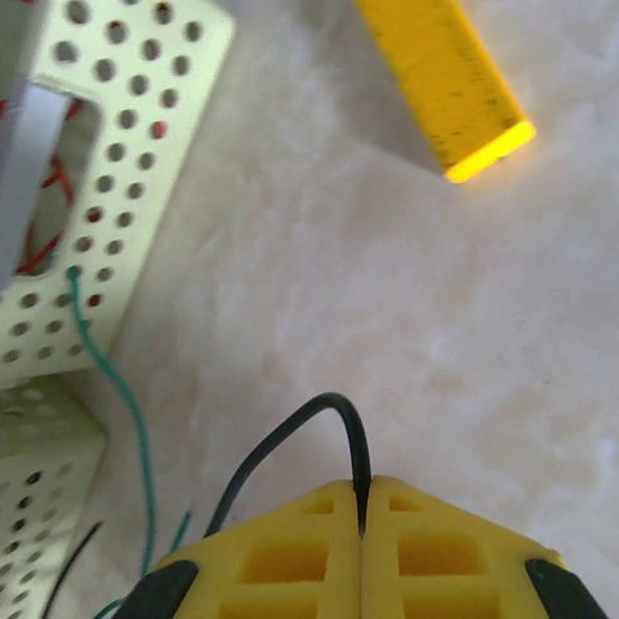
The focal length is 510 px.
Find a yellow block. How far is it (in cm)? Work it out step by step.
Pixel: (468, 115)
Endpoints: (404, 94), (485, 51)
Apparent span = sqrt((485 - 404)**2 + (94 - 51)**2) = 92 px
Real span ~ 2.9 cm
Depth = focal length * real span / apparent span = 510 * 2.9 / 92 = 16.1 cm
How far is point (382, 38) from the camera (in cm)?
17.6
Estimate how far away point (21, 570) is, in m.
0.267
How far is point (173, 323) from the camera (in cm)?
25.1
